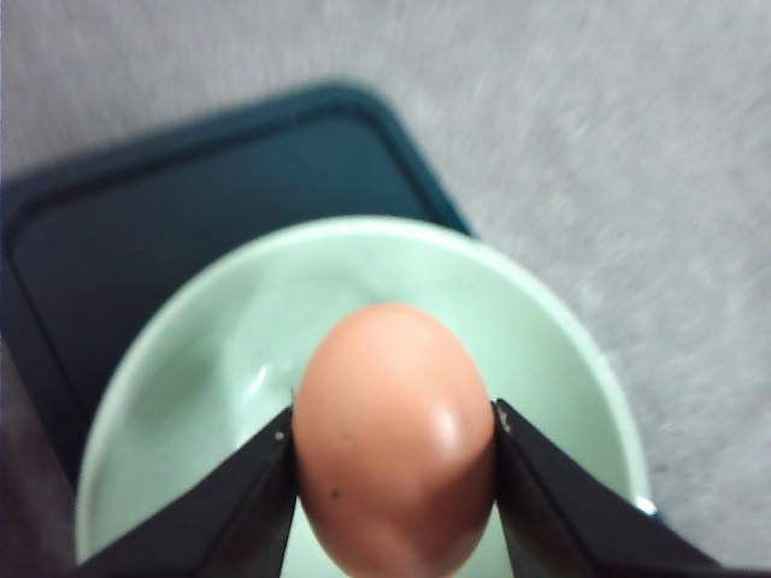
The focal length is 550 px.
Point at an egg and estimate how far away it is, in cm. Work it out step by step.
Pixel: (392, 418)
Edges: (294, 440), (493, 440)
Apparent span = 493 − 294 = 199 px
True span ≈ 3.9 cm
Distance from the camera = focal length × true span ÷ apparent span = 550 × 3.9 ÷ 199 = 10.8 cm
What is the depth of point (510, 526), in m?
0.10
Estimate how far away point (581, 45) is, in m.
0.30
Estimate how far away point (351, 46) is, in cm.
25.6
